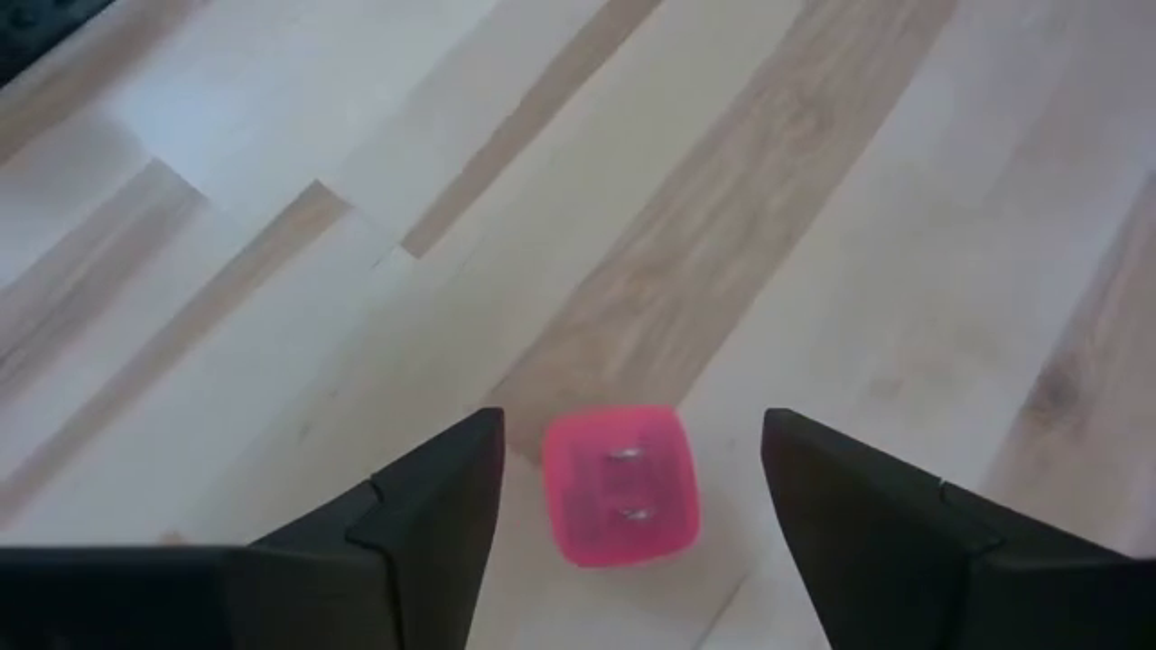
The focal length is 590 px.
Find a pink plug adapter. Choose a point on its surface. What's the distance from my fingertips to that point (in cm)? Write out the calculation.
Where the fingertips would meet: pixel (635, 429), depth ≈ 10.9 cm
Pink plug adapter: pixel (616, 450), depth ≈ 13.2 cm
Forward = object depth - fingertip depth = 13.2 - 10.9 = 2.3 cm
Right of the fingertips ≈ -0.2 cm
Down from the fingertips ≈ 0.9 cm
Straight-line distance = sqrt(forward^2 + right^2 + down^2) = sqrt(2.3^2 + (-0.2)^2 + 0.9^2) = 2.5 cm
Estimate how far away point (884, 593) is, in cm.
7.2
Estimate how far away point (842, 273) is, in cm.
19.0
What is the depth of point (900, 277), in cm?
19.1
